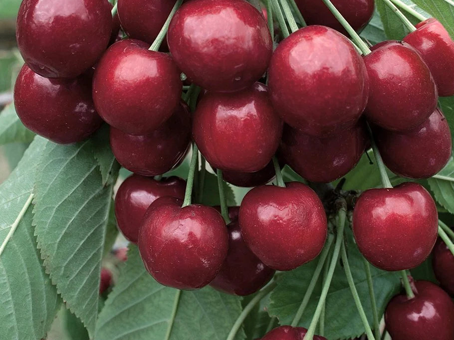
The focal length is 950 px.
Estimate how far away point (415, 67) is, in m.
0.248
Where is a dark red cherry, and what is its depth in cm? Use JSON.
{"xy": [318, 81], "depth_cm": 22.9}
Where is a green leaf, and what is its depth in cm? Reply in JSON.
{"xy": [73, 223], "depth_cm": 28.5}
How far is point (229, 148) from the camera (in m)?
0.240
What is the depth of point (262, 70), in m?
0.238
